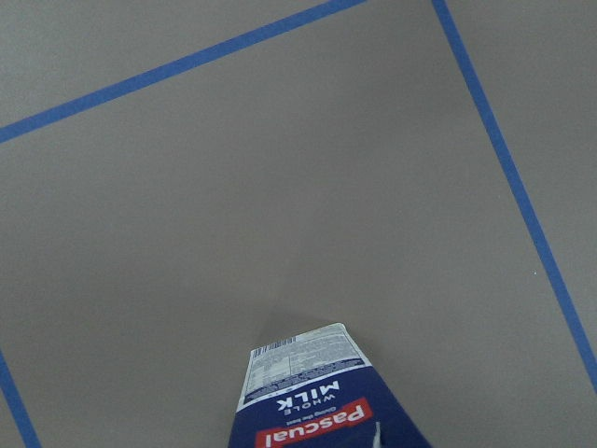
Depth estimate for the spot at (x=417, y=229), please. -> About 33 cm.
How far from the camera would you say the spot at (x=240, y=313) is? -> 32 cm.
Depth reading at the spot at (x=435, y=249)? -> About 33 cm.
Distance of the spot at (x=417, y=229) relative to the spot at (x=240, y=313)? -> Somewhere around 15 cm.
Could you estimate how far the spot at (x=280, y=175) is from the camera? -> I'd estimate 32 cm.
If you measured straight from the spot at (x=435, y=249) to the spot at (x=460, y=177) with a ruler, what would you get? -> Estimated: 6 cm.
